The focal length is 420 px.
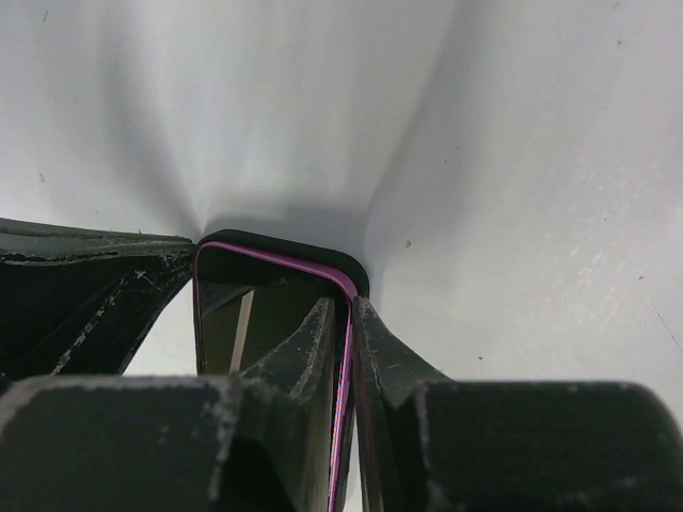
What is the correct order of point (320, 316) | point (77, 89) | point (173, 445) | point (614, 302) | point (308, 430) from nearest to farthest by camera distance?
point (173, 445)
point (308, 430)
point (320, 316)
point (614, 302)
point (77, 89)

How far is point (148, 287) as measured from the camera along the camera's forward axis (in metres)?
0.16

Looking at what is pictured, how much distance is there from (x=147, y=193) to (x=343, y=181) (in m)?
0.09

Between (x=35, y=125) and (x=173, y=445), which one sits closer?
(x=173, y=445)

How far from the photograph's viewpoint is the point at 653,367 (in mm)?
144

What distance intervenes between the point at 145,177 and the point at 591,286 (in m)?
0.18

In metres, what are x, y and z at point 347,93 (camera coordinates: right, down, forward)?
(0.001, -0.056, 0.147)

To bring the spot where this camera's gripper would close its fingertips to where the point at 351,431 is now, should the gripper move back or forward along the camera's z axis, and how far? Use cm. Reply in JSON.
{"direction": "forward", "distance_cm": 4.3}

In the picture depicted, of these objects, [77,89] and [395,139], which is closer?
[395,139]

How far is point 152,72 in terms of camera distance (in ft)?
0.56

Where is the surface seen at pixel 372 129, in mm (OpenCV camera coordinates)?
(10, -43, 148)

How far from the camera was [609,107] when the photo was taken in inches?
4.86

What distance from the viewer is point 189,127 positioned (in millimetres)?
172

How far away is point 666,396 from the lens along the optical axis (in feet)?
0.48

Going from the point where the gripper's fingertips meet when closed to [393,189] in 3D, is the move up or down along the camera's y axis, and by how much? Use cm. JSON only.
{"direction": "up", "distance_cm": 4.0}

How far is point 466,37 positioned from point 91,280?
14.5cm

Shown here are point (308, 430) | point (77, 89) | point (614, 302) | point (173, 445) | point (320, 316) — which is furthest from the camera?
point (77, 89)

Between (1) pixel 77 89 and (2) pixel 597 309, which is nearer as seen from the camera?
(2) pixel 597 309

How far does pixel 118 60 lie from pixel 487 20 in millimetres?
144

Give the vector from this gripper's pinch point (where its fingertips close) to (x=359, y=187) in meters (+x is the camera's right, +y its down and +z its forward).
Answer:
(0.007, -0.041, 0.007)

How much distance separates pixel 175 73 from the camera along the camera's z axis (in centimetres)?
16.6

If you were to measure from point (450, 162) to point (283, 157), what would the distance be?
0.207ft

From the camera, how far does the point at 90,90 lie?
0.598 ft

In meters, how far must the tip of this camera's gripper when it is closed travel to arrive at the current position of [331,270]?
0.02

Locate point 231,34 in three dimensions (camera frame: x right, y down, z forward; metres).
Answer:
(-0.041, -0.080, 0.154)

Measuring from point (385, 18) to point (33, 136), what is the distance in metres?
0.18

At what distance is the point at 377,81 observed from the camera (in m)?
0.14
